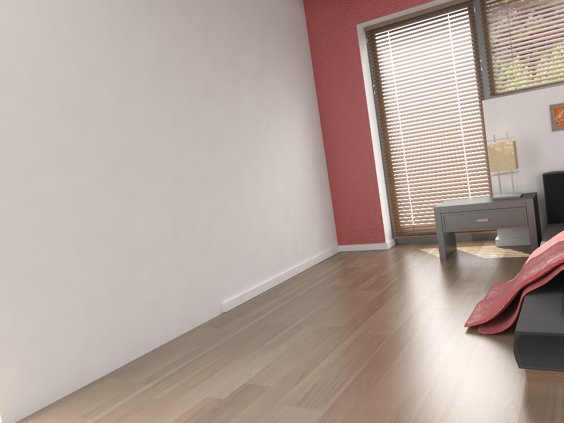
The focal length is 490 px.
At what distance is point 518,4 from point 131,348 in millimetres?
3867

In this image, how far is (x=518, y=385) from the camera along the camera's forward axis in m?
1.74

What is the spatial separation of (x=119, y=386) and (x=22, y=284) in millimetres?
643

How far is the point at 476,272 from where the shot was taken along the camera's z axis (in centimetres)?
333

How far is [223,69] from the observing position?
3530 millimetres

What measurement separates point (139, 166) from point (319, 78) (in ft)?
8.23

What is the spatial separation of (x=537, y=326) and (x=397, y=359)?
1.96 ft

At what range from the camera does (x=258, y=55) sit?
394 centimetres

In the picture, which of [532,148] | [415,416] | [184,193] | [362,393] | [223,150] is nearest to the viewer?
[415,416]

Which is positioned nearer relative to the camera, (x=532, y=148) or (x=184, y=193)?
(x=184, y=193)

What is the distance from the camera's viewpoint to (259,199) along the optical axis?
3784mm

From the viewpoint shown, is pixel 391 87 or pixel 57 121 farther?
pixel 391 87

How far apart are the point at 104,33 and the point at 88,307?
1462 mm

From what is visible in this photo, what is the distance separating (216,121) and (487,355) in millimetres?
2266

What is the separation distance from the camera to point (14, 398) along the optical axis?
2076mm

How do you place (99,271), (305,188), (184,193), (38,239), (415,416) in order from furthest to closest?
(305,188)
(184,193)
(99,271)
(38,239)
(415,416)

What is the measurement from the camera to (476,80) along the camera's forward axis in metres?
4.20

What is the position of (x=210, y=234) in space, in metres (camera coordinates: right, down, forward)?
(-0.48, 0.15, 3.25)

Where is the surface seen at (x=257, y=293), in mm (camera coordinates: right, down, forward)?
(-182, 606, 3617)

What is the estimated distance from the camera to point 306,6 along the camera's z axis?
4.70 m

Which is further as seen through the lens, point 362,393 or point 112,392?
point 112,392

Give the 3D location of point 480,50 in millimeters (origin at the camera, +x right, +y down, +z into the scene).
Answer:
(1693, -1377, 4175)

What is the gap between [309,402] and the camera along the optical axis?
1.86 m
